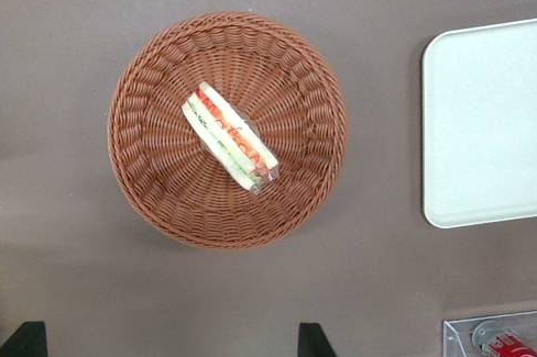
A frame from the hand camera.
the cream tray camera depth (mm)	568
the sandwich span across (mm)	53
the round reddish-brown wicker basket width, estimated (mm)	290
larger camera distance the sandwich or the round reddish-brown wicker basket	round reddish-brown wicker basket
